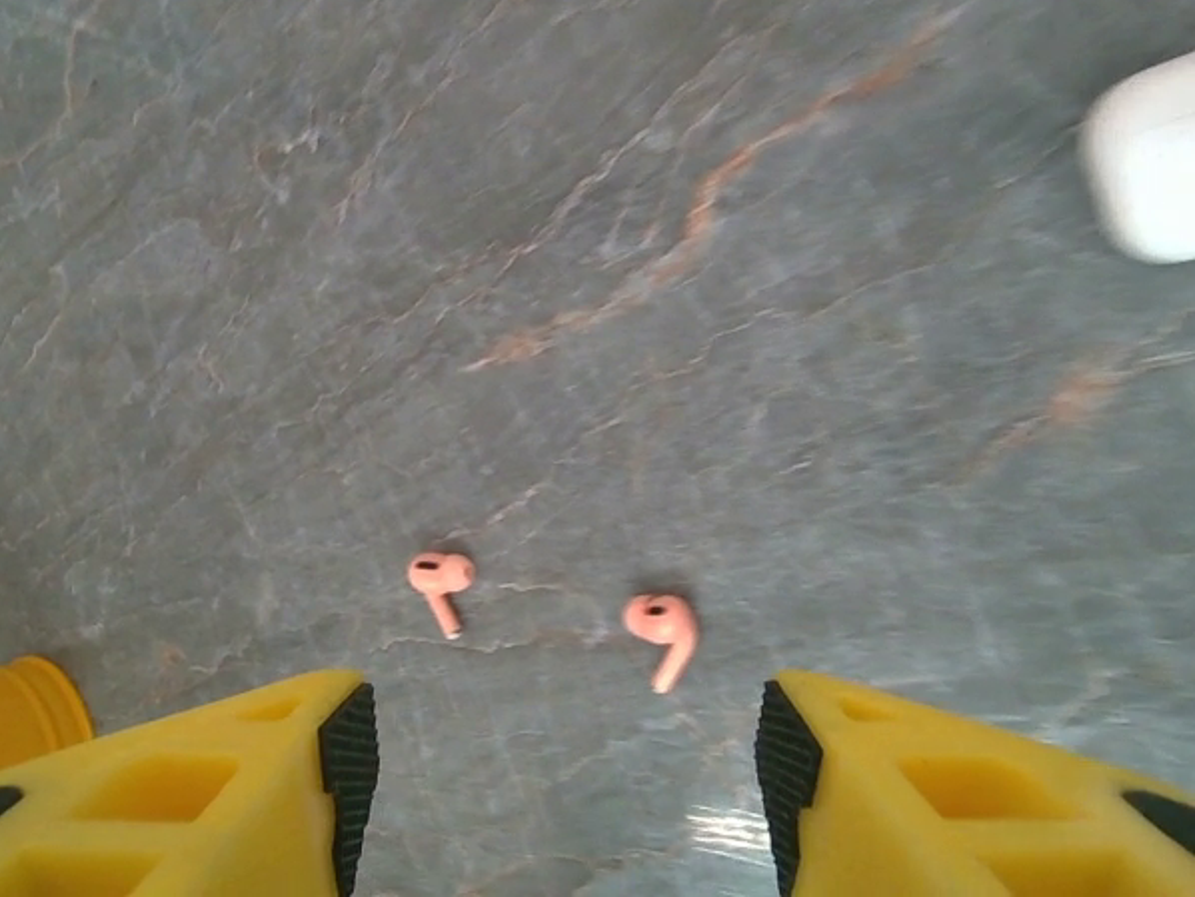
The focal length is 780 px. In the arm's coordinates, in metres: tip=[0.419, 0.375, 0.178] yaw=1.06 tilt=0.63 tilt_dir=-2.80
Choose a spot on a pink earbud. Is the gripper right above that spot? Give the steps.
Pink earbud: pixel (660, 618)
Where the gripper would land: (819, 506)
Error right in the picture ~ -0.044 m
Error up in the picture ~ -0.036 m
Picture right, in the arm's axes = (cos(yaw), sin(yaw)) = (cos(1.06), sin(1.06)) = (0.489, 0.872)
Picture up, in the arm's axes = (-sin(yaw), cos(yaw)) = (-0.872, 0.489)
Move = error right * picture right + error up * picture up = -0.044 * (0.489, 0.872) + (-0.036) * (-0.872, 0.489) = (0.010, -0.056) m
Target = tip + move = (0.419, 0.375) + (0.010, -0.056) = (0.429, 0.319) m
Distance to move = sqrt(0.010**2 + (-0.056)**2) = 0.057 m
Lined up (within 0.02 m)? 0.057 >= 0.02, so no
